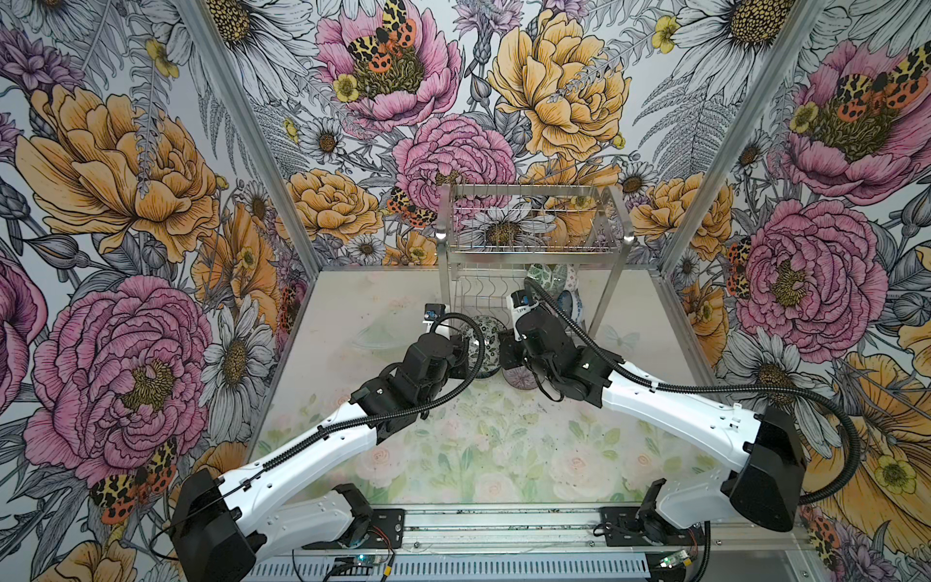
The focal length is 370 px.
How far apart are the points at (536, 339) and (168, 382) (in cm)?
66.6
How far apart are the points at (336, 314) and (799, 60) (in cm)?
126.1
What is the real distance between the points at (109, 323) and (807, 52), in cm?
136.0
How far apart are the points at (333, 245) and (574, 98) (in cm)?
82.1
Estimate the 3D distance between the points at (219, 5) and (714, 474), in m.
1.205
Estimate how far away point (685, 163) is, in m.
1.003
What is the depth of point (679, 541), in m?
0.734
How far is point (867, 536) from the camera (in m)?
0.646
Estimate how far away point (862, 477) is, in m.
0.654
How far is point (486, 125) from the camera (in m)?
0.914
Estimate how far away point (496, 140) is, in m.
0.945
